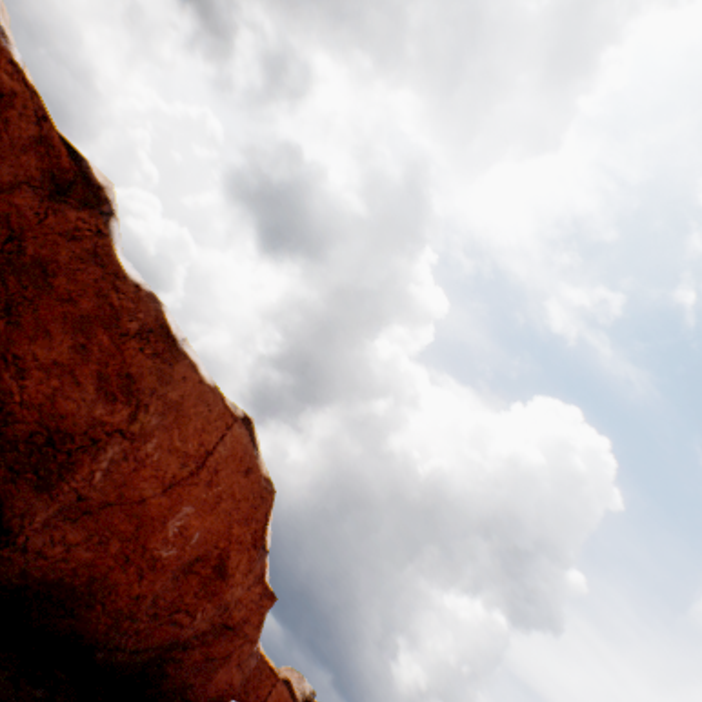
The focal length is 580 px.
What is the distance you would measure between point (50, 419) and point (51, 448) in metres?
0.97

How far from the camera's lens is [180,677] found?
96.3 ft

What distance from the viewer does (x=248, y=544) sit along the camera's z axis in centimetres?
2444

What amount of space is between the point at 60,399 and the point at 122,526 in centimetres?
525

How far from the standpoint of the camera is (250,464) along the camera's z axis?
71.7 feet

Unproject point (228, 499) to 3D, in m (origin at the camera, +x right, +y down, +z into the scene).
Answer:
(-4.20, 5.05, 21.76)

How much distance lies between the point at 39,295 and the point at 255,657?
80.4 feet

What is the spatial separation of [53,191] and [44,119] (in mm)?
1844

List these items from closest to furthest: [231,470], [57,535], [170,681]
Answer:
[57,535]
[231,470]
[170,681]

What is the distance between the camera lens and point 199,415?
18.9 m

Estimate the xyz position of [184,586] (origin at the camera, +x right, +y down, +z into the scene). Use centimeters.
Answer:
(-618, 876, 2411)

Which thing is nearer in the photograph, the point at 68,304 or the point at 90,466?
the point at 68,304

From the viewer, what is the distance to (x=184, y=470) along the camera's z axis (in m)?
19.7

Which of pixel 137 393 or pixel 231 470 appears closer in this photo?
pixel 137 393

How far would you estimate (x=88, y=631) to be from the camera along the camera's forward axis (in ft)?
72.8

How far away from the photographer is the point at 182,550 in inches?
853

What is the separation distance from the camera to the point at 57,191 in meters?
16.0

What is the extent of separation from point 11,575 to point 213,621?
34.3 feet

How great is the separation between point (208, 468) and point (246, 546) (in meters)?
5.68

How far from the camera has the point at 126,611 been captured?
22.4 m

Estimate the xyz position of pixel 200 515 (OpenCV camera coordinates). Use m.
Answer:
(-4.98, 5.43, 21.21)

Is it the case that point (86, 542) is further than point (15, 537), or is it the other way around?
point (86, 542)

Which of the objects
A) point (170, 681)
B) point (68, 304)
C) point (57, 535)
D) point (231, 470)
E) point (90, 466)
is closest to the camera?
point (68, 304)
